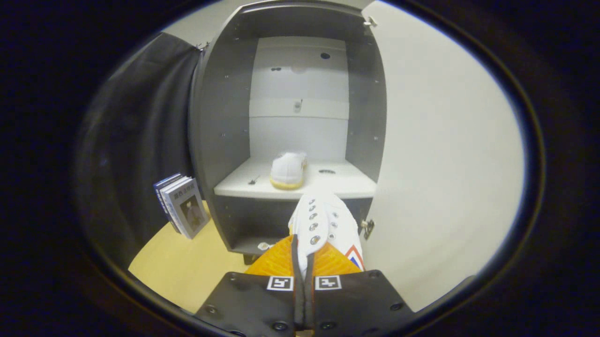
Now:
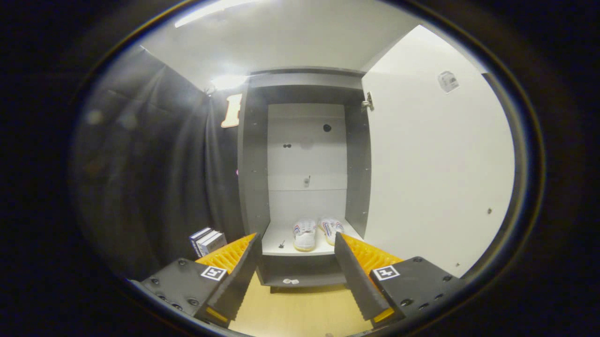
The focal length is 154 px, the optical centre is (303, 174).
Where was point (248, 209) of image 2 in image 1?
[206, 121]
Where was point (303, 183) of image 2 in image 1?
[292, 108]
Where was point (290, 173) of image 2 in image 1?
[277, 98]
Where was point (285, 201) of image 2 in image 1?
[269, 133]
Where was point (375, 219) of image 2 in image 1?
[395, 143]
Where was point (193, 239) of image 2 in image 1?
[157, 188]
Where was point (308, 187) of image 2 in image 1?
[299, 113]
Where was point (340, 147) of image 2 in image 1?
[340, 74]
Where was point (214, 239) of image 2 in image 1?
[181, 186]
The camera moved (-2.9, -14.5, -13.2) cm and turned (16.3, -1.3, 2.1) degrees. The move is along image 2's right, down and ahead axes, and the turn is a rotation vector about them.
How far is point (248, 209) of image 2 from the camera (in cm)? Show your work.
In image 1: (206, 121)
Lens distortion: too large to triangulate
Depth ≈ 38.3 cm
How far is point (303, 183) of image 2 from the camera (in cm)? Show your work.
In image 1: (292, 108)
Lens distortion: too large to triangulate
Depth ≈ 65.7 cm
